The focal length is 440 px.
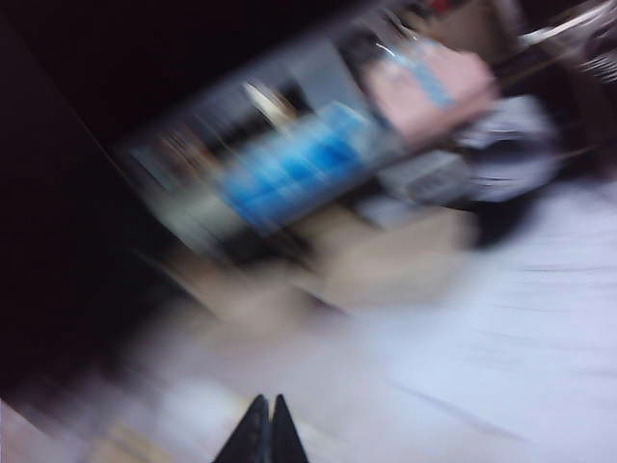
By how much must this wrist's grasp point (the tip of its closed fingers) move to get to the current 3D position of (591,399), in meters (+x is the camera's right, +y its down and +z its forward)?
(0.175, 0.064, 0.167)

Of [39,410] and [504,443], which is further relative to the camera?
[39,410]

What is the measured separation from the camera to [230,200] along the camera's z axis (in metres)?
0.622

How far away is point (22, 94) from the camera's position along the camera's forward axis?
1.975ft

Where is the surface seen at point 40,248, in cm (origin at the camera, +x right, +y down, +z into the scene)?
(-41.1, 2.7, 66.1)

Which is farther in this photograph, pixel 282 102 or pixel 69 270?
pixel 69 270

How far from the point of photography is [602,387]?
0.871 feet

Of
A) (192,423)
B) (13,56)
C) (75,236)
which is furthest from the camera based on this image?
(75,236)

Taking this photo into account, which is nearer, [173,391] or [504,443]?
[504,443]

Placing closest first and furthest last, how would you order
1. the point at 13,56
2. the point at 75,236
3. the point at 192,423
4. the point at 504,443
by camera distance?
the point at 504,443 → the point at 192,423 → the point at 13,56 → the point at 75,236

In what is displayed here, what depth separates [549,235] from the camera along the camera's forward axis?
1.364 feet

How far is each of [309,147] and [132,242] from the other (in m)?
0.339

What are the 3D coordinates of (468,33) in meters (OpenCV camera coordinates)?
(0.210, -0.268, 0.601)

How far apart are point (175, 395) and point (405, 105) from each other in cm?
48.4

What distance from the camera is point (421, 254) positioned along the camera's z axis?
0.490 meters

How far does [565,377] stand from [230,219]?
18.43 inches

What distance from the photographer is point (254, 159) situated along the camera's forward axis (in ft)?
1.961

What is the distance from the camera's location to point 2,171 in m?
0.624

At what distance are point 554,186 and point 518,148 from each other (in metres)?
0.086

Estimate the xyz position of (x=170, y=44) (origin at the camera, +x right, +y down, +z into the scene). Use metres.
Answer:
(-0.180, -0.232, 0.551)

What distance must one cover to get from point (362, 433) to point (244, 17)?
1.567 feet

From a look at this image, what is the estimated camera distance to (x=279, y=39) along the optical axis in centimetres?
54.6

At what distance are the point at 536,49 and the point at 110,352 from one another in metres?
0.756

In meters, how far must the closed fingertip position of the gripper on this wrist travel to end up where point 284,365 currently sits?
0.426

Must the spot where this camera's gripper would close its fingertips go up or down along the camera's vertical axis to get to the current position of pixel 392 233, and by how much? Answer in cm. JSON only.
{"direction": "up", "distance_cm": 3.3}

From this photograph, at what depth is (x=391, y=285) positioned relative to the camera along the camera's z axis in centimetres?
41.5

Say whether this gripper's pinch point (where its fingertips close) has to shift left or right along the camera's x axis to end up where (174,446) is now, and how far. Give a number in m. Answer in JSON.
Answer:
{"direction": "left", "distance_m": 0.152}
